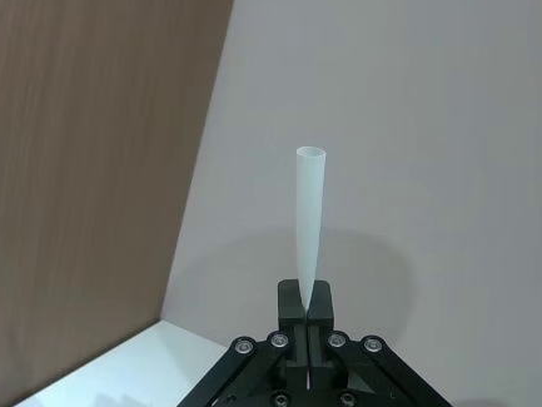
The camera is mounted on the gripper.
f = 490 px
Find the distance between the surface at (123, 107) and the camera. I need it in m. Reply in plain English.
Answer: Around 0.564 m.
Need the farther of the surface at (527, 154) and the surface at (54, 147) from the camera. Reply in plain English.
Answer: The surface at (527, 154) is the farther one.
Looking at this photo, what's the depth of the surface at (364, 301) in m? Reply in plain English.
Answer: It's roughly 0.716 m from the lens.
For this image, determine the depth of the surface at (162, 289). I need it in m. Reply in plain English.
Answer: 0.810 m.
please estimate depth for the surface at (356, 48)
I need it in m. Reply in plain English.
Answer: Approximately 0.664 m.
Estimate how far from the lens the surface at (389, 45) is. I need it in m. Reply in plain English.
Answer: Around 0.648 m.
